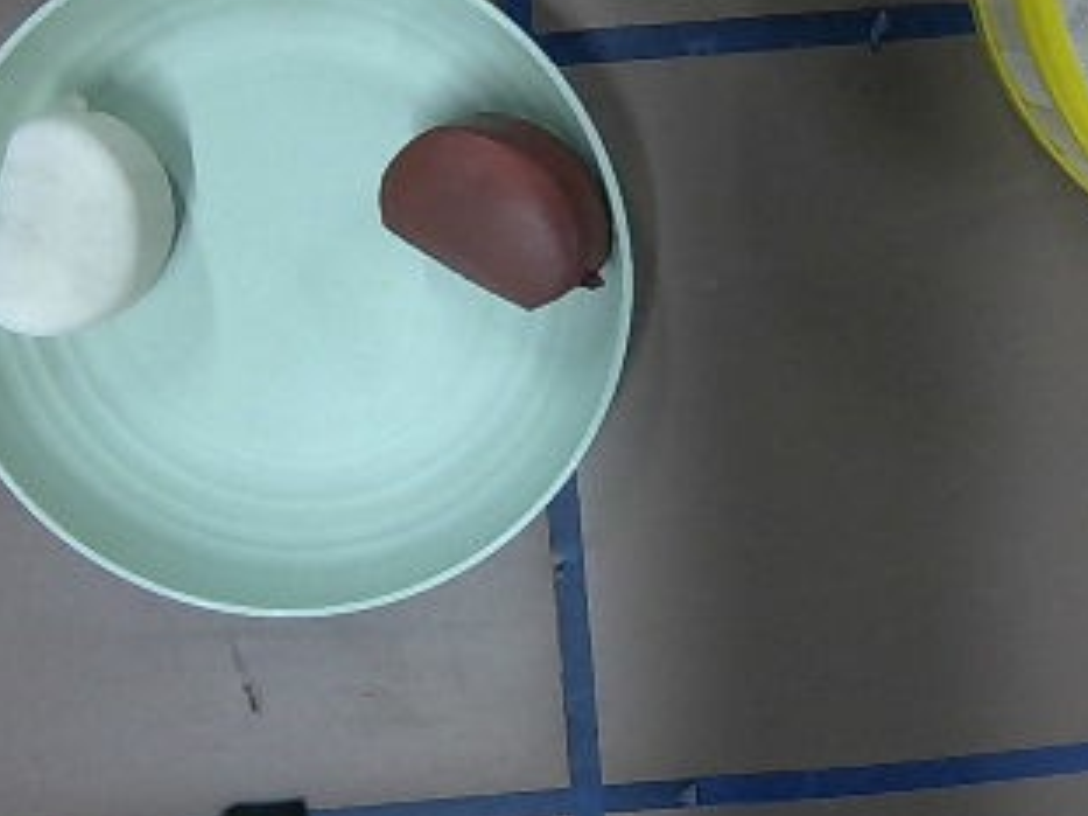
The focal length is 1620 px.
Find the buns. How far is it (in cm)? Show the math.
Location: (495, 204)
Edges: (409, 144), (602, 265)
Size in pixels = sqrt((602 - 409)^2 + (265 - 144)^2) = 228 px
True size ≈ 6.3 cm
Depth = focal length * true size / size in pixels = 1620 * 6.3 / 228 = 44.8 cm
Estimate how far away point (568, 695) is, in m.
0.51
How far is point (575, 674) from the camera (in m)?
0.51
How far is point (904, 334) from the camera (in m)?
0.50
